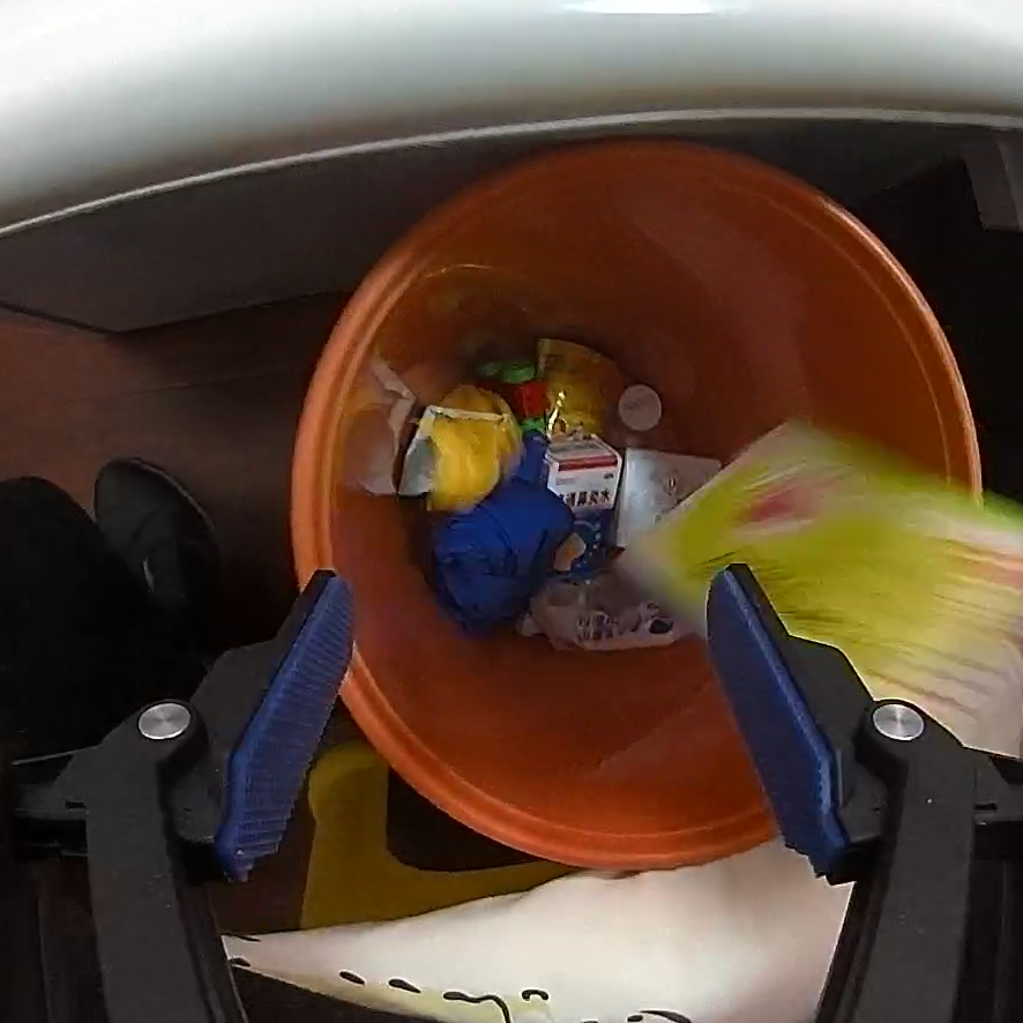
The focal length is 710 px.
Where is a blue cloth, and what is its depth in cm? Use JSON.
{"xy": [493, 554], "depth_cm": 37.0}
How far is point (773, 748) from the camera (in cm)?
8.5
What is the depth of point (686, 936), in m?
0.179
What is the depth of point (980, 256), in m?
0.353
